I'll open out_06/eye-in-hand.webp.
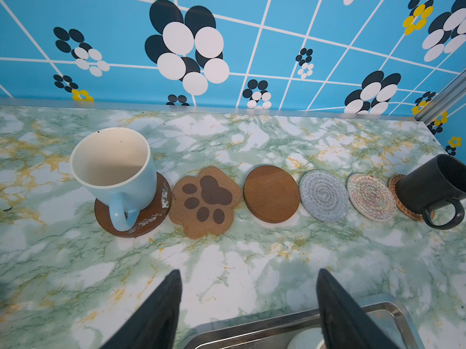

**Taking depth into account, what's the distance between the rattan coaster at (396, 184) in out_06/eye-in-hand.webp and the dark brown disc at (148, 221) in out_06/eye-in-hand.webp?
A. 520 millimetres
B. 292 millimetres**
A

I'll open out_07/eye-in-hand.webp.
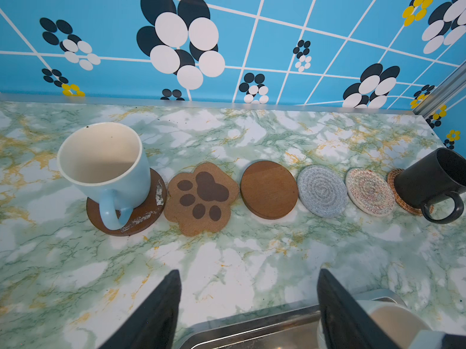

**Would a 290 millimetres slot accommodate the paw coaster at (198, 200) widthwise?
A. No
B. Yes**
B

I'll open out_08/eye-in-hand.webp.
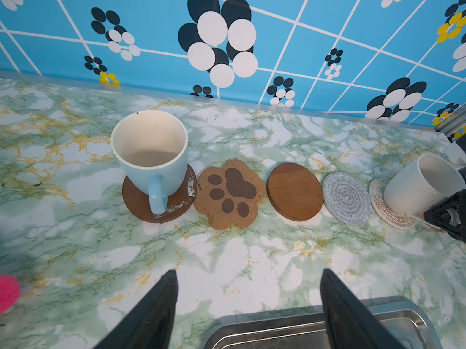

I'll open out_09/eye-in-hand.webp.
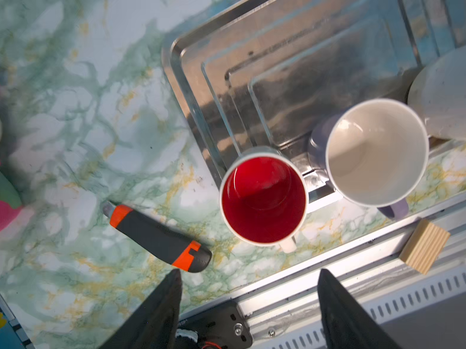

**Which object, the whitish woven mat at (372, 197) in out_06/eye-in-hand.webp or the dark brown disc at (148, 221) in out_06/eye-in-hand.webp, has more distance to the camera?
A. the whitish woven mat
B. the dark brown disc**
A

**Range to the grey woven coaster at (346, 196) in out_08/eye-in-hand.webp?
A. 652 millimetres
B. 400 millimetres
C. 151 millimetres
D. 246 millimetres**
B

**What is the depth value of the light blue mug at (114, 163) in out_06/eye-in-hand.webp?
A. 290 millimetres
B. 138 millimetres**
A

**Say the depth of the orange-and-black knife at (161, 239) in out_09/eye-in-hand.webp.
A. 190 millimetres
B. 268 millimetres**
B

